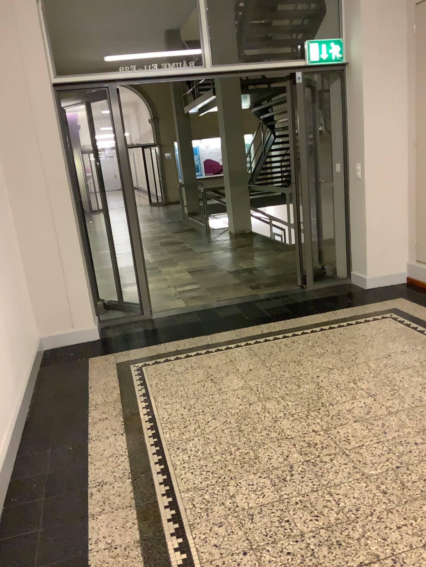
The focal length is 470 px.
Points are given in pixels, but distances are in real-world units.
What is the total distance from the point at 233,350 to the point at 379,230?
2.07 meters

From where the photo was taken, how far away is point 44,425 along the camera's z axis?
275 centimetres

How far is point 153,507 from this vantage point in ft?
6.61

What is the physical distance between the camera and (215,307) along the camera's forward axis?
455 cm

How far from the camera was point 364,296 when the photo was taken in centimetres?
442

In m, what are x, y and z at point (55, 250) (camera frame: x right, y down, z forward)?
(-1.30, -0.22, 3.90)

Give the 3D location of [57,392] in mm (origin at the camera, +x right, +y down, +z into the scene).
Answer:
(-1036, 772, 3162)

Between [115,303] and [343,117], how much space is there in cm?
293

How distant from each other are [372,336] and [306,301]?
39.7 inches

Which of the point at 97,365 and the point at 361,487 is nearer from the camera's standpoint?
the point at 361,487

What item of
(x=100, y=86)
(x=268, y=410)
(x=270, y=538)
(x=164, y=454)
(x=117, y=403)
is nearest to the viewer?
(x=270, y=538)

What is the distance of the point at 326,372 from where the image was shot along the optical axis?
3061 millimetres

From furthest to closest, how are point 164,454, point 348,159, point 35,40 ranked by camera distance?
point 348,159
point 35,40
point 164,454

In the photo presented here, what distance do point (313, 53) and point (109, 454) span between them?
3950 millimetres

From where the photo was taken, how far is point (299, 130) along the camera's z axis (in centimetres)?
461

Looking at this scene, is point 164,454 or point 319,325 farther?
point 319,325

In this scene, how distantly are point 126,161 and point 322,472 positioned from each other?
3.13m

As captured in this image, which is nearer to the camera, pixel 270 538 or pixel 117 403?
pixel 270 538

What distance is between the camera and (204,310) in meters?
4.52

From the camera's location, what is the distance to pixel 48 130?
3656mm

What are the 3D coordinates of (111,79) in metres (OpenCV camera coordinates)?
(-0.85, -1.67, 3.98)

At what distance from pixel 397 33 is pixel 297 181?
155 centimetres

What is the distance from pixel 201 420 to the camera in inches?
104
